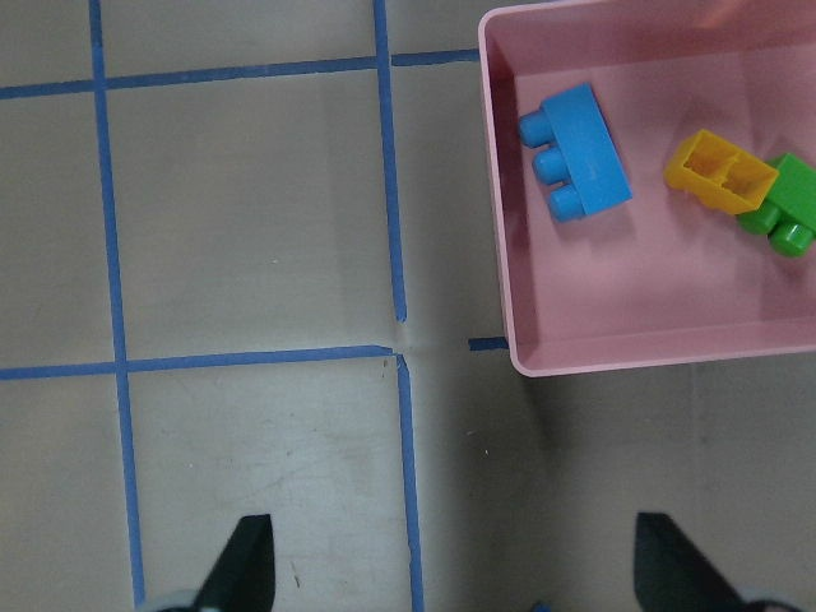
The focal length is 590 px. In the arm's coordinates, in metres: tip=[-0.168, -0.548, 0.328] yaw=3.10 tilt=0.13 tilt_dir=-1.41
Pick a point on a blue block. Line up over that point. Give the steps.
Blue block: pixel (582, 160)
Where the gripper would land: (440, 380)
Gap right in the picture ≈ 0.110 m
Gap up in the picture ≈ 0.171 m
Picture right, in the arm's axes = (cos(yaw), sin(yaw)) = (cos(3.10), sin(3.10)) = (-0.999, 0.042)
Picture up, in the arm's axes = (-sin(yaw), cos(yaw)) = (-0.042, -0.999)
Move = gap right × picture right + gap up × picture up = 0.110 × (-0.999, 0.042) + 0.171 × (-0.042, -0.999) = (-0.117, -0.166) m
Target = tip + move = (-0.168, -0.548) + (-0.117, -0.166) = (-0.285, -0.714) m
Distance to move = √((-0.117)² + (-0.166)²) = 0.203 m
Lined up before the move (within 0.02 m)? 0.203 ≥ 0.02, so no
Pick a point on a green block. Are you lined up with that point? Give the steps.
Green block: pixel (786, 216)
Where the gripper would land: (440, 380)
Gap right in the picture ≈ 0.267 m
Gap up in the picture ≈ 0.126 m
Picture right, in the arm's axes = (cos(yaw), sin(yaw)) = (cos(3.10), sin(3.10)) = (-0.999, 0.042)
Picture up, in the arm's axes = (-sin(yaw), cos(yaw)) = (-0.042, -0.999)
Move = gap right × picture right + gap up × picture up = 0.267 × (-0.999, 0.042) + 0.126 × (-0.042, -0.999) = (-0.272, -0.115) m
Target = tip + move = (-0.168, -0.548) + (-0.272, -0.115) = (-0.440, -0.663) m
Distance to move = √((-0.272)² + (-0.115)²) = 0.295 m
Lined up (within 0.02 m)? 0.295 ≥ 0.02, so no
